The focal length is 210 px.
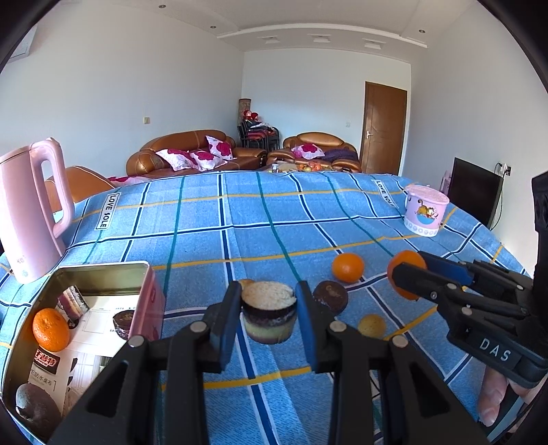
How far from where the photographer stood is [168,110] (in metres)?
2.31

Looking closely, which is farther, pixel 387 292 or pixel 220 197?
pixel 220 197

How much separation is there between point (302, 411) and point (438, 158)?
3.59m

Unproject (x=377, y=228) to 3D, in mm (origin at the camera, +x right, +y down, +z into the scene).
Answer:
(200, -10, 346)

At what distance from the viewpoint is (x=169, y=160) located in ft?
6.57

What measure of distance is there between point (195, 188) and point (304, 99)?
416.3 centimetres

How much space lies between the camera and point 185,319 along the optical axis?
0.587 ft

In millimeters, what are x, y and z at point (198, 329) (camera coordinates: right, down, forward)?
(-28, 39, 76)

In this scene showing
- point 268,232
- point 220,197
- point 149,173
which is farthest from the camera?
point 149,173

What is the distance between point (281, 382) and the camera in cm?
12.9

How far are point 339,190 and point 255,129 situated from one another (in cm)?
370.4

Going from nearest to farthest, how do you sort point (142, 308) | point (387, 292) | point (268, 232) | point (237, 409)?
point (237, 409) → point (142, 308) → point (387, 292) → point (268, 232)

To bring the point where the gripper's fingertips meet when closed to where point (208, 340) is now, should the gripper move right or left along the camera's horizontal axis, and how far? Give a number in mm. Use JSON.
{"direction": "left", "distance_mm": 24}

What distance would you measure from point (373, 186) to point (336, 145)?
11.155 ft

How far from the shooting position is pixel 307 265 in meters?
0.26

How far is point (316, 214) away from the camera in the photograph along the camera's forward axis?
0.38 m

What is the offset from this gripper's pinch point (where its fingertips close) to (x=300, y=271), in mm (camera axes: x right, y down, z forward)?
(40, 11, 121)

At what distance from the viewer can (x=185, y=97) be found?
251.0 centimetres

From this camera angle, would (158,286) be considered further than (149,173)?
No

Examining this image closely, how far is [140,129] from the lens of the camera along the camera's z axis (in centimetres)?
202.1

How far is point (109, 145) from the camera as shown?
65.86 inches

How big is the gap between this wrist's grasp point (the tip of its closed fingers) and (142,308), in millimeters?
103

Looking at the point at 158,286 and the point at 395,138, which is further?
the point at 395,138

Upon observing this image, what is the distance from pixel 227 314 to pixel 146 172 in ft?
7.69

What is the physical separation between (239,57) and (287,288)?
5.02m

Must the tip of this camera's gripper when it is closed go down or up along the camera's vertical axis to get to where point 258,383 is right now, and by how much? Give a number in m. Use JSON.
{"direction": "down", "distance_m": 0.079}

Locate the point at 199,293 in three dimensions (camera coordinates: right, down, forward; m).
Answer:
(-0.074, 0.064, 0.212)
